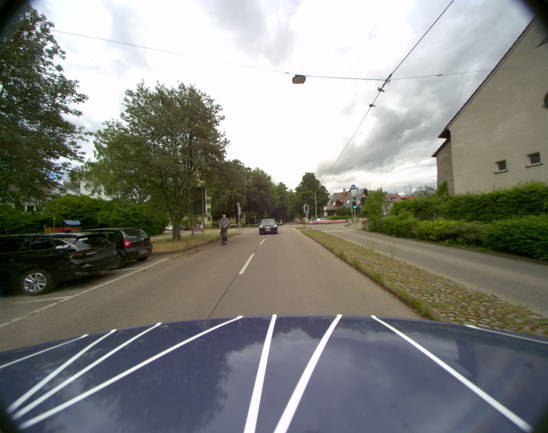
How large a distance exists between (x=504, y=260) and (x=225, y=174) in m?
13.1

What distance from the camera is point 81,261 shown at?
488cm

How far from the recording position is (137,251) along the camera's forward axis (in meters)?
7.08

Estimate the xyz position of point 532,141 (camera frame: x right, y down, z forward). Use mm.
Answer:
(18159, -5405, 13591)

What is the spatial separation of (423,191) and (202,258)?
50.9 metres

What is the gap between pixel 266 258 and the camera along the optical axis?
7.86 metres

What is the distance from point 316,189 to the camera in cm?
6624

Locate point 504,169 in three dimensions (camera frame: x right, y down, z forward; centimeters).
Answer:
(1814, -392, 1523)

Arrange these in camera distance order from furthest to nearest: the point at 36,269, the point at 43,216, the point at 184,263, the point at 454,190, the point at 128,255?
1. the point at 43,216
2. the point at 454,190
3. the point at 184,263
4. the point at 128,255
5. the point at 36,269

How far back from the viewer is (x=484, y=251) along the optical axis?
24.8 feet

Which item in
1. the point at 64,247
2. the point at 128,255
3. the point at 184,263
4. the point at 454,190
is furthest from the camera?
the point at 454,190

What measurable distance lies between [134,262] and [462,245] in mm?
13105

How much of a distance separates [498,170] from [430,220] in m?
7.39

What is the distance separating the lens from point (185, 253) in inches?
387

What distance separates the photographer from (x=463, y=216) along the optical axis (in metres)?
12.0

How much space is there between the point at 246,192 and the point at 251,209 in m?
9.87

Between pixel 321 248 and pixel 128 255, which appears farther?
pixel 321 248

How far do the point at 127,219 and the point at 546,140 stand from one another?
33833mm

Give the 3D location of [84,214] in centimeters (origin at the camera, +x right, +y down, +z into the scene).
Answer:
(-2340, -48, 2360)

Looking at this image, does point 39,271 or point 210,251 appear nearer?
point 39,271

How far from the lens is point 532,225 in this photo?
19.3 ft

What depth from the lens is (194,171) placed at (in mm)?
11761
